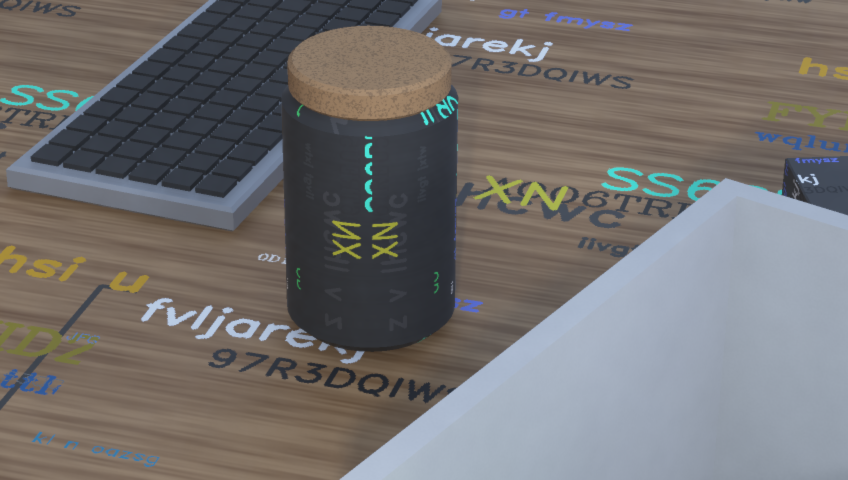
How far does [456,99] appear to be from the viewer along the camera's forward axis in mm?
983

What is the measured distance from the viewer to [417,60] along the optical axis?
38.31 inches

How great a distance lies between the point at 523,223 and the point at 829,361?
348mm

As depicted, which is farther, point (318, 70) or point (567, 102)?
point (567, 102)

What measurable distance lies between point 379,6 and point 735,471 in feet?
1.83

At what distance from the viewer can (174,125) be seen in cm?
117.8

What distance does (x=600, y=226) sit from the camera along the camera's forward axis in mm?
1118

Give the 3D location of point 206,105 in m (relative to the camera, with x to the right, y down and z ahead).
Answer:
(-0.119, -0.073, 1.200)

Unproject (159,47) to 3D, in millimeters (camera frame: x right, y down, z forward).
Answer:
(-153, -112, 1275)

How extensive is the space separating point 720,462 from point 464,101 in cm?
44.9

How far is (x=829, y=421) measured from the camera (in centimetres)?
80.0

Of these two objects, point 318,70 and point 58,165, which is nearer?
point 318,70

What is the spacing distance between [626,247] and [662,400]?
32.2 cm

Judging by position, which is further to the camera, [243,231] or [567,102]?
[567,102]

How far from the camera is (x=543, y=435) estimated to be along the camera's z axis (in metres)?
0.71

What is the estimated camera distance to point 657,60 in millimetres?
1297

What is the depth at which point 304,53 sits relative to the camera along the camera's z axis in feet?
3.21
